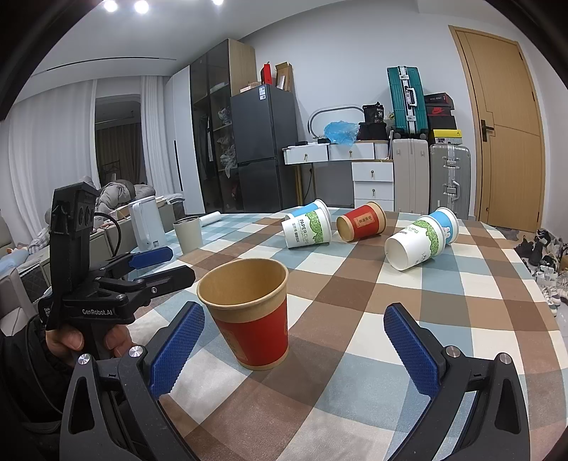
Looking at the spot at column 206, row 210 and the spot at column 147, row 325, what sits nearer the lens is the spot at column 147, row 325.
The nearer to the camera, of the spot at column 383, row 157 and the spot at column 283, row 202, is the spot at column 383, row 157.
The spot at column 338, row 97 has a depth from the camera of 201 centimeters.
From the viewpoint of this photo, the spot at column 236, row 207 is 301 centimeters away.
The distance separating the spot at column 206, row 210 and the spot at column 234, row 198 is roughly 81 centimeters.
The straight-line distance between the spot at column 283, row 202 and the spot at column 383, row 157 is 110 centimeters.
Measured from the camera, the spot at column 234, row 198 is 296 centimeters away.
A string stretched from the spot at column 147, row 325 to the spot at column 338, row 97 would measure 261 centimeters.
